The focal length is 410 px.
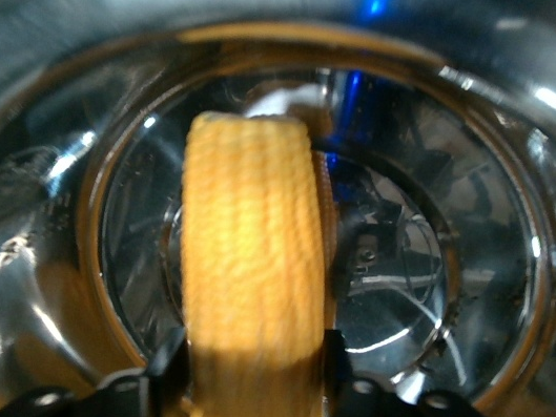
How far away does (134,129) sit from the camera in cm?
20.8

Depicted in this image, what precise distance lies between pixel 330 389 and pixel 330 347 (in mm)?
17

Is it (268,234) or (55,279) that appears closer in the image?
(268,234)

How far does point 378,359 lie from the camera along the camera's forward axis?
21.5 cm

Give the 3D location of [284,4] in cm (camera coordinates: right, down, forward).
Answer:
(0.2, -7.4, 14.6)

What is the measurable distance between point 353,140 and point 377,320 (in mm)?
97

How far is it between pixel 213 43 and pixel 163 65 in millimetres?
28

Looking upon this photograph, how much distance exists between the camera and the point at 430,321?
0.218m

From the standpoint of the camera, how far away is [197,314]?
140mm

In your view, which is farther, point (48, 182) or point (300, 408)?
point (48, 182)

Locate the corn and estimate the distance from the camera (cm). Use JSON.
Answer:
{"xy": [252, 234], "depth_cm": 13.5}

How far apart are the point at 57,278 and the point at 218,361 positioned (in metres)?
0.131

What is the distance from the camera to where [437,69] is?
0.162 metres

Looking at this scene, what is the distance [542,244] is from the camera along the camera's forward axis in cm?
19.6

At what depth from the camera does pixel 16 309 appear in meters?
0.206

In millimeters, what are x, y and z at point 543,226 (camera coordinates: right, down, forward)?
(129, 9, 194)

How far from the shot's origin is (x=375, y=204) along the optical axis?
0.214m
